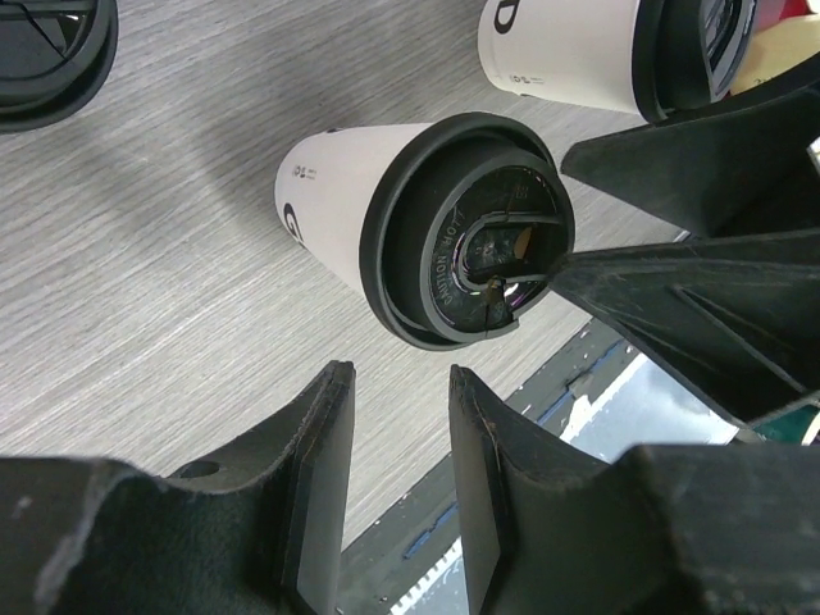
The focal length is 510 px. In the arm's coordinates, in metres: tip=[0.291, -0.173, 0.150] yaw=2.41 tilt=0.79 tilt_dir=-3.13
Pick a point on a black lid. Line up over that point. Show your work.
Black lid: at (64, 41)
Spot straight below the gripper: (237, 264)
Offset right in the image: about -0.058 m
Offset up in the image: about 0.092 m
Image right, in the arm's axes = (cos(yaw), sin(yaw)) = (cos(2.41), sin(2.41)) = (-0.744, 0.668)
Image up, in the arm's axes = (-sin(yaw), cos(yaw)) = (-0.668, -0.744)
Move = offset right * image right + offset up * image up = -0.058 * (-0.744, 0.668) + 0.092 * (-0.668, -0.744) = (-0.018, -0.107) m
New position = tip + move = (0.291, -0.173) + (-0.018, -0.107) = (0.273, -0.280) m
Length of the move = sqrt((-0.018)^2 + (-0.107)^2) = 0.109 m
Already lined up (within 0.02 m)? 0.109 >= 0.02, so no
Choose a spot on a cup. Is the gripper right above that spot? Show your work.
Cup: at (442, 218)
Spot straight below the gripper: (237, 264)
Offset right in the image: about 0.024 m
Offset up in the image: about 0.040 m
Image right, in the arm's axes = (cos(yaw), sin(yaw)) = (cos(2.41), sin(2.41)) = (-0.744, 0.668)
Image up, in the arm's axes = (-sin(yaw), cos(yaw)) = (-0.668, -0.744)
Move = offset right * image right + offset up * image up = 0.024 * (-0.744, 0.668) + 0.040 * (-0.668, -0.744) = (-0.045, -0.014) m
New position = tip + move = (0.291, -0.173) + (-0.045, -0.014) = (0.246, -0.187) m
Length of the move = sqrt((-0.045)^2 + (-0.014)^2) = 0.047 m
Lined up (within 0.02 m)? 0.047 >= 0.02, so no
